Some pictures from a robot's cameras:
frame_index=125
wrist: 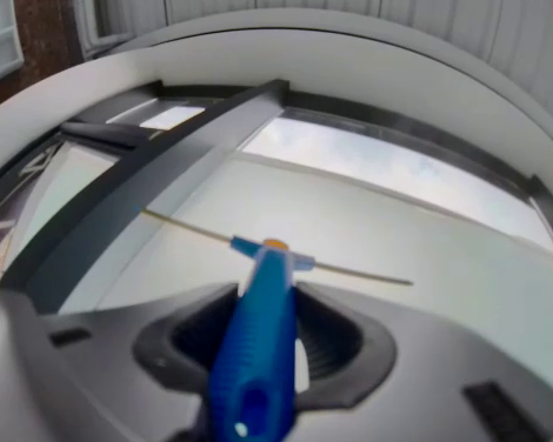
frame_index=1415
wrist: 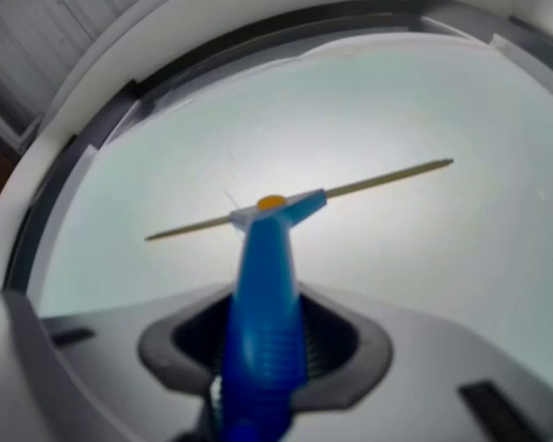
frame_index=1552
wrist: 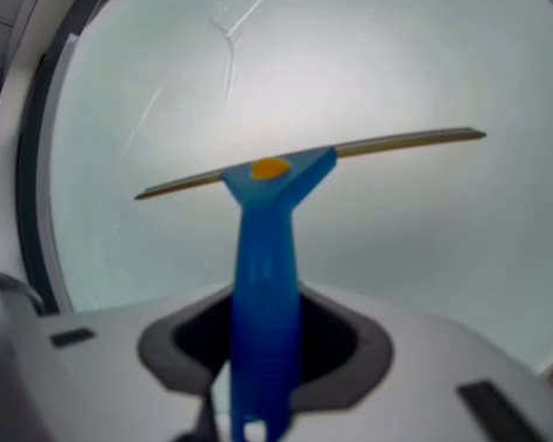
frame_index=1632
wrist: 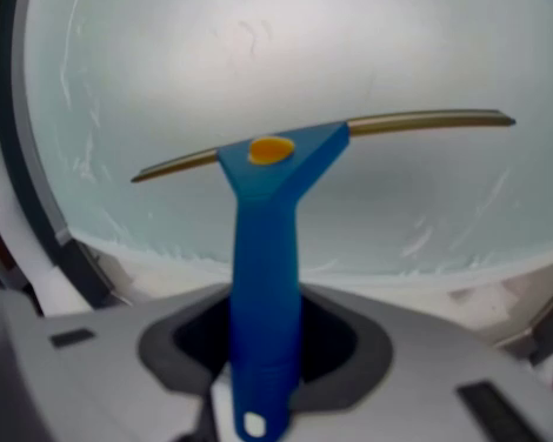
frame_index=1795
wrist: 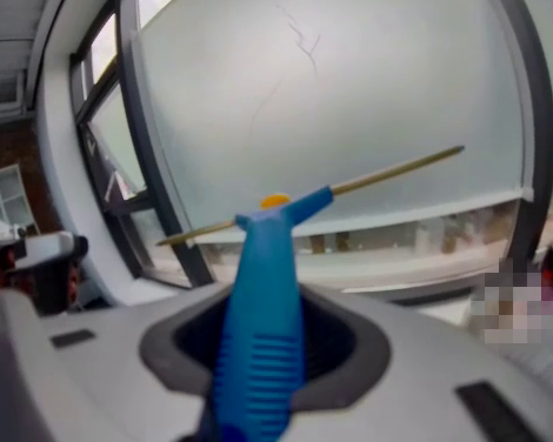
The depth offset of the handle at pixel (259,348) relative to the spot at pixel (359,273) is -78.3 cm.
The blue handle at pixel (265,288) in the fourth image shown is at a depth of 7.8 cm.
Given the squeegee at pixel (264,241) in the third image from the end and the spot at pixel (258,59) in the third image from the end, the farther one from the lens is the spot at pixel (258,59) in the third image from the end.
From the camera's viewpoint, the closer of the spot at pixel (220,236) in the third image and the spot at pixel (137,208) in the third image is the spot at pixel (220,236) in the third image.
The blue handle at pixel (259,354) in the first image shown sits 7.2 cm from the camera.
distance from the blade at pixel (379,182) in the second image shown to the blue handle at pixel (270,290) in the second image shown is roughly 15.0 cm
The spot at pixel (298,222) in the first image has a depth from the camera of 32.9 cm.
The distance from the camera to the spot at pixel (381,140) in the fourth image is 10.8 cm.
